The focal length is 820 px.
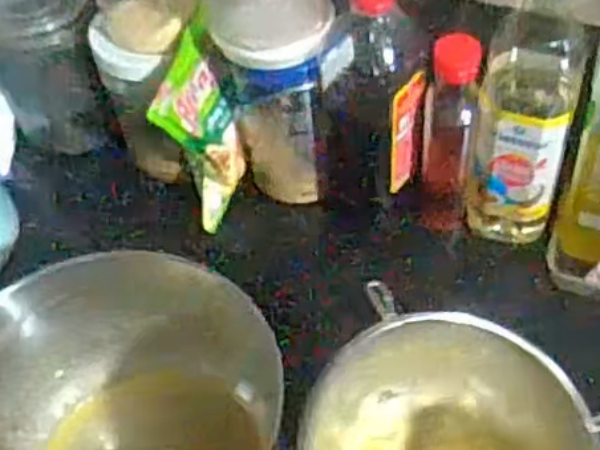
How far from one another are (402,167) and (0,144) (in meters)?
0.384

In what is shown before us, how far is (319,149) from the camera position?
2.445 ft

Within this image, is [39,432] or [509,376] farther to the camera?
[39,432]

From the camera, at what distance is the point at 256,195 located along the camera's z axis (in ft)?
2.559

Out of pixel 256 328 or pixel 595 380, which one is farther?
pixel 595 380

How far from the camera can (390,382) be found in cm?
49.7

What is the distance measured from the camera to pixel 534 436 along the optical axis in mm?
501

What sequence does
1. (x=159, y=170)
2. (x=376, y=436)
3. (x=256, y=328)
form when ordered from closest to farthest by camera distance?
(x=376, y=436) < (x=256, y=328) < (x=159, y=170)

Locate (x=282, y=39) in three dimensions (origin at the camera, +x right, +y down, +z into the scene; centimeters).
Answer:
(-1.2, -13.9, 63.0)

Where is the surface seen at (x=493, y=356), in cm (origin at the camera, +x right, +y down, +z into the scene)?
(12.3, 8.4, 50.7)

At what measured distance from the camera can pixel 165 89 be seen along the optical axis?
66.0 centimetres

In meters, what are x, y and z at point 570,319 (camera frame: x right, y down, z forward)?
(0.236, 0.083, 0.692)

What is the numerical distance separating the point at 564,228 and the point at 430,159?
5.10 inches

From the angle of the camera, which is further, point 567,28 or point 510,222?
point 510,222

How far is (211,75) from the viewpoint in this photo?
27.77 inches

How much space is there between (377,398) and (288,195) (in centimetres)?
31.4

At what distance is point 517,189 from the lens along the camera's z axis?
67.3cm

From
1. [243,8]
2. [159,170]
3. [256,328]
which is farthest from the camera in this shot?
[159,170]

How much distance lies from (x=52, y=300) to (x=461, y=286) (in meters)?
0.333

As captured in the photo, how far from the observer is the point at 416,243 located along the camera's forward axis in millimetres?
727

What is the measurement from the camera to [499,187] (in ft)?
2.216

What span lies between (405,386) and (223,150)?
0.306m

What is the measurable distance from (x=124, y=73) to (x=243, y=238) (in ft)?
0.601
